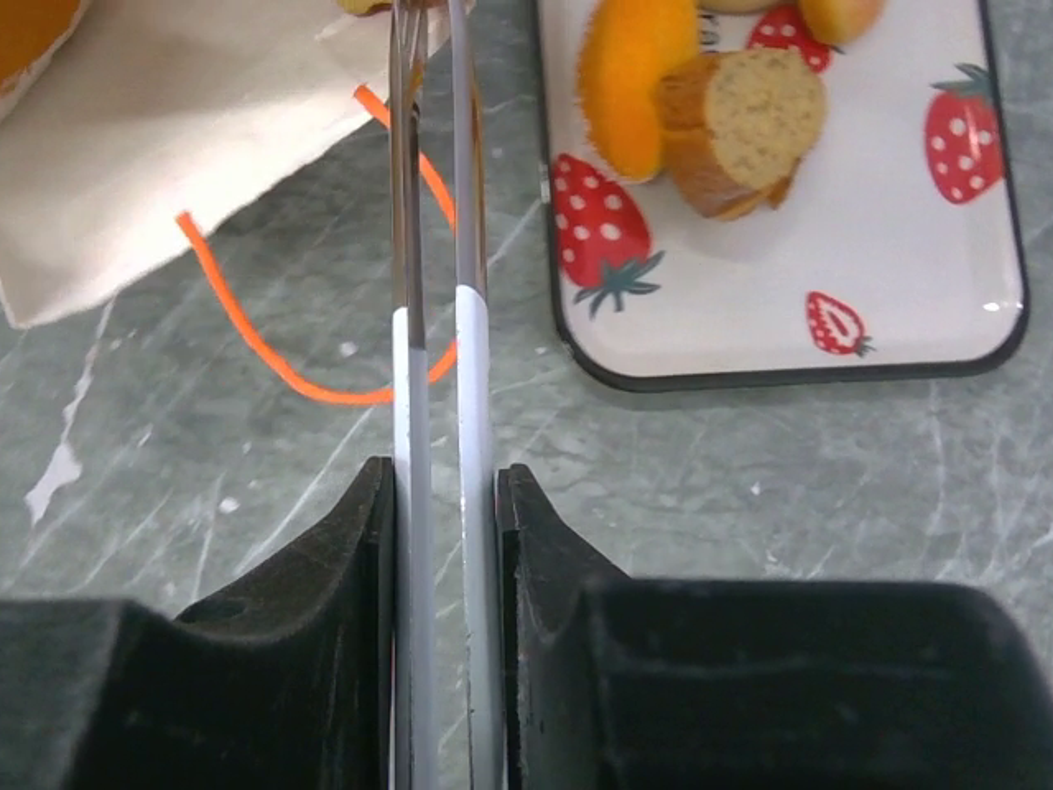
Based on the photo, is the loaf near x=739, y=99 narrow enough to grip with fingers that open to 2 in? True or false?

false

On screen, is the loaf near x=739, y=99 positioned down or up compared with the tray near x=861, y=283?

up

